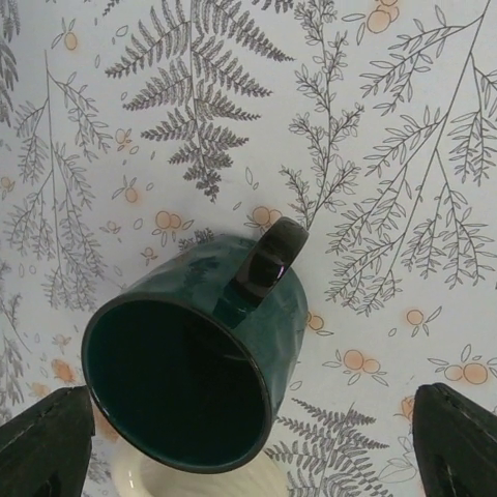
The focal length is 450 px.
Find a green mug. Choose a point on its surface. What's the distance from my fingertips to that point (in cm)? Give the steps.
Where the fingertips would meet: pixel (250, 409), depth ≈ 9.5 cm
Green mug: pixel (193, 341), depth ≈ 26.8 cm
Forward = object depth - fingertip depth = 26.8 - 9.5 = 17.3 cm
Right of the fingertips ≈ -3.1 cm
Down from the fingertips ≈ 2.2 cm
Total distance = sqrt(forward^2 + right^2 + down^2) = sqrt(17.3^2 + (-3.1)^2 + 2.2^2) = 17.7 cm
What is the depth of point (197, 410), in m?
0.23
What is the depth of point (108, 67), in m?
0.24
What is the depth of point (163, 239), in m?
0.27
